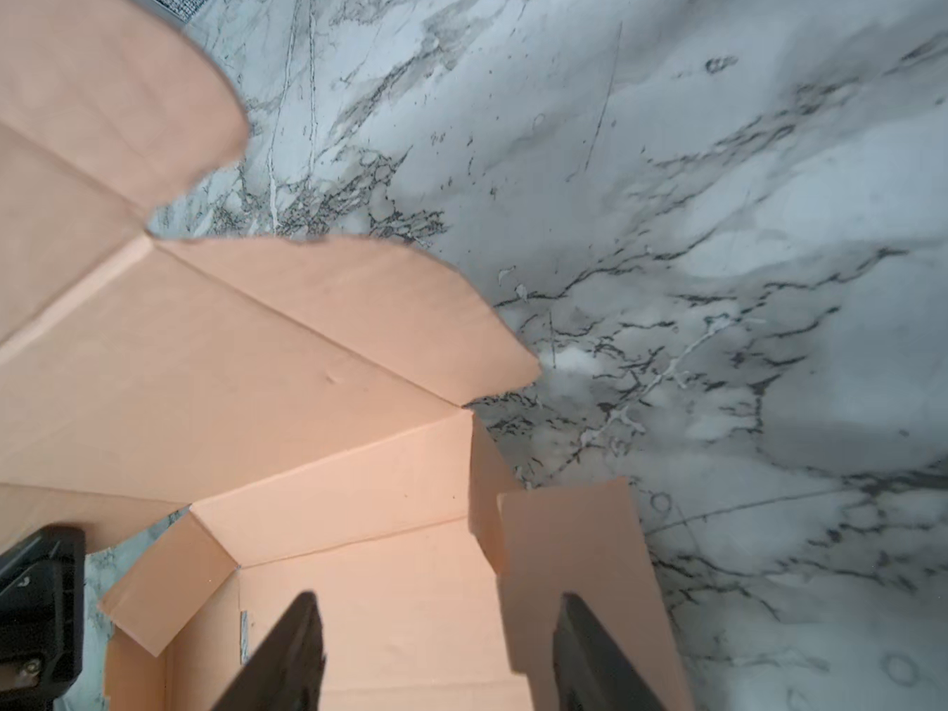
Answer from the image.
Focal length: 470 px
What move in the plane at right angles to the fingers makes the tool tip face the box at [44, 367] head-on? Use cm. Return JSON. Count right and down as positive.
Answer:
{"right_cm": -8.6, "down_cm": -4.1}
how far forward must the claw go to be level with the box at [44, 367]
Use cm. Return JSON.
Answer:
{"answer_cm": 2.6}
